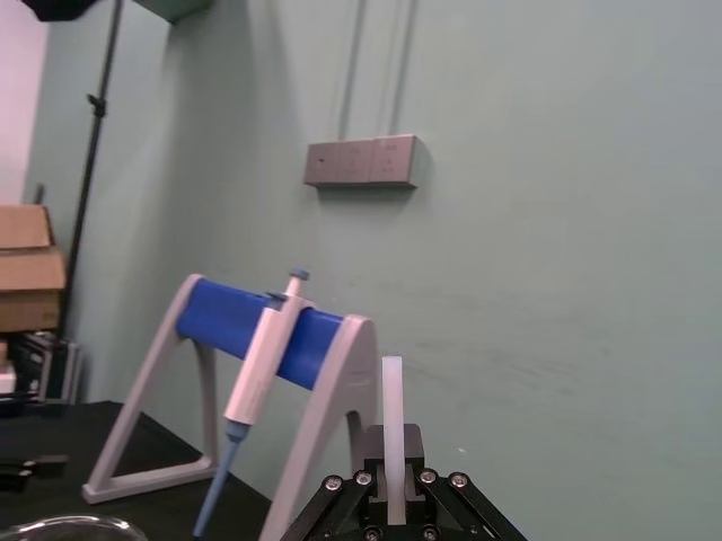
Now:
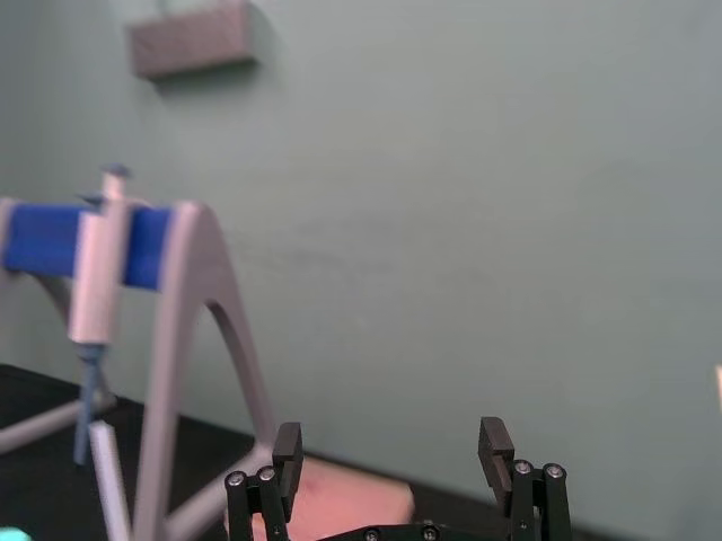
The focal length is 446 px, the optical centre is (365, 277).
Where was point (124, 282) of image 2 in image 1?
[278, 371]
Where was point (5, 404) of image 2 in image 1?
[131, 448]
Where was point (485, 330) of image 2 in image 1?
[611, 498]
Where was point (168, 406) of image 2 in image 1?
[294, 504]
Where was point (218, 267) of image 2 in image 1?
[366, 378]
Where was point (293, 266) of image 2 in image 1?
[408, 377]
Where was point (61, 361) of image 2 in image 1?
[170, 413]
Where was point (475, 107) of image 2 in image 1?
[626, 259]
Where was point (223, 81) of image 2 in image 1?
[379, 198]
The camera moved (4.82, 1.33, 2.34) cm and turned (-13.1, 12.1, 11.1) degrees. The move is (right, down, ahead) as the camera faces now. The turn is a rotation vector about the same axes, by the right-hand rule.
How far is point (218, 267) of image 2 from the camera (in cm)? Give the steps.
Same point in image 1: (366, 378)
Lens distortion: small
Corrected for the turn = (366, 378) rotated by (13.1, -12.1, -11.1) degrees = (281, 283)
Parallax in x = 281 - 218 = 63 px
Pixels from centre = 281 - 365 = -84 px
Depth = (focal length * move right - pixels from centre * move ahead) / parallax = (446 * 4.82 - (-84) * 2.34) / 63 = (2149.72 - (-196.56)) / 63 = 2346.28 / 63 = 37.2 cm
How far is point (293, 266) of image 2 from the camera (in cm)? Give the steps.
Same point in image 1: (408, 377)
Lens distortion: small
Corrected for the turn = (408, 377) rotated by (13.1, -12.1, -11.1) degrees = (322, 273)
Parallax in x = 322 - 293 = 29 px
Pixels from centre = 322 - 365 = -43 px
Depth = (focal length * move right - pixels from centre * move ahead) / parallax = (446 * 4.82 - (-43) * 2.34) / 29 = (2149.72 - (-100.62)) / 29 = 2250.34 / 29 = 77.6 cm
